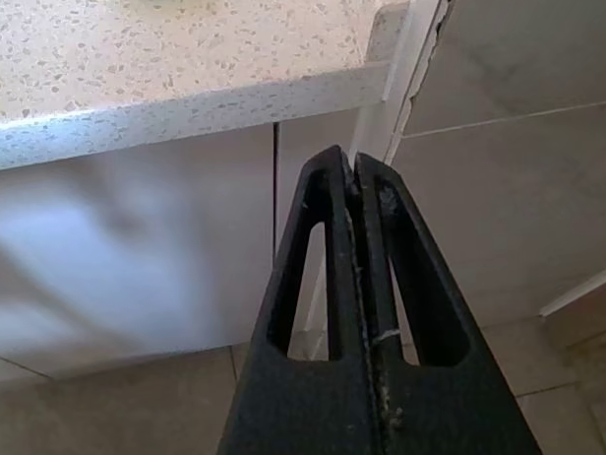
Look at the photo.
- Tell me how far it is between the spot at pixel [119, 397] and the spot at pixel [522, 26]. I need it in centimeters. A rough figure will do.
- 106 cm
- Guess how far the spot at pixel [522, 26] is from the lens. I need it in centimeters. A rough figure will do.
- 26 cm
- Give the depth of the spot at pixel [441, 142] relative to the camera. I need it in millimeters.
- 361 mm
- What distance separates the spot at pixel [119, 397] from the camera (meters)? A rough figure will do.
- 1.15 m
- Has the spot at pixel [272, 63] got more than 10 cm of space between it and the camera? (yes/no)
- yes
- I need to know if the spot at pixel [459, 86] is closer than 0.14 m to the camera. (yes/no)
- no
